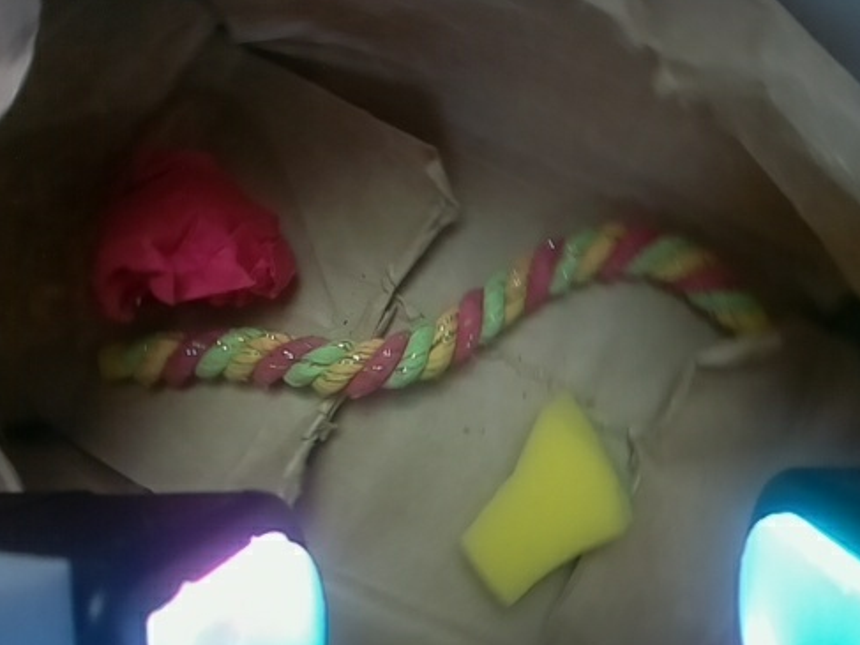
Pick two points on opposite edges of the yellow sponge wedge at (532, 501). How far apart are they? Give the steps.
Real span ≈ 5.6 cm
Opposite edges: (462, 547), (606, 454)
Apparent span = √((606 - 462)² + (547 - 454)²) = 171 px
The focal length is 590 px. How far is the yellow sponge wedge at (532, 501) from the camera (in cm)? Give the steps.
Depth = focal length · real span / apparent span = 590 · 5.6 / 171 = 19.3 cm
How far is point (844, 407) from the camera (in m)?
0.21
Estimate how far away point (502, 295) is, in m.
0.20
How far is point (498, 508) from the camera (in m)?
0.19
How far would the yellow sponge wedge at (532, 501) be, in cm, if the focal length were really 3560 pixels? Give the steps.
Depth = focal length · real span / apparent span = 3560 · 5.6 / 171 = 116.6 cm
